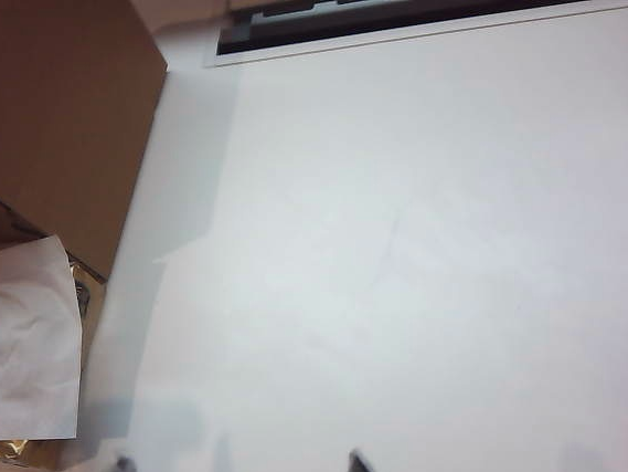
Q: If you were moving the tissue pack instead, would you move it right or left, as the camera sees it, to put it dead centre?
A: Right.
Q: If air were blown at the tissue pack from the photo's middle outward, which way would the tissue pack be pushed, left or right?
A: Left.
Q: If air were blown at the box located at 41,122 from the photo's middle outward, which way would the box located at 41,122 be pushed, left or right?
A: Left.
